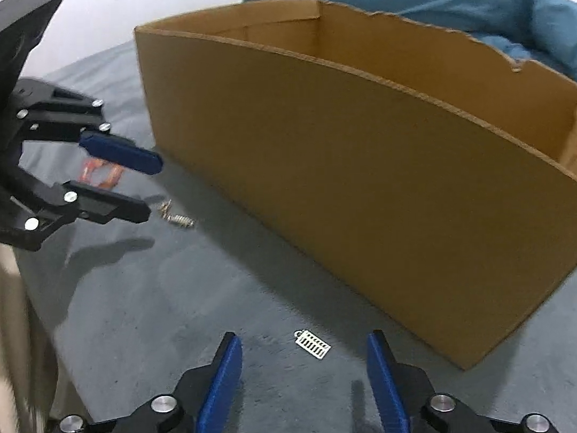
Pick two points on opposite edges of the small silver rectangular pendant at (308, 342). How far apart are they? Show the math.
Actual size ≈ 1.8 cm
Edge pixels: (294, 332), (326, 354)
Size in the image = √((326 - 294)² + (354 - 332)²) = 39 px
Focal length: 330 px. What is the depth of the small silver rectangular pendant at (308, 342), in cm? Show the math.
Depth = focal length · actual size / size in the image = 330 · 1.8 / 39 = 15.2 cm
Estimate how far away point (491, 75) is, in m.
0.203
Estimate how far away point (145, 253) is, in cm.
18.1
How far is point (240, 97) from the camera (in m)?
0.137
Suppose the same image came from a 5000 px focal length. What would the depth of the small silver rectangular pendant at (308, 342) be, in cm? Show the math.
Depth = focal length · actual size / size in the image = 5000 · 1.8 / 39 = 230.8 cm
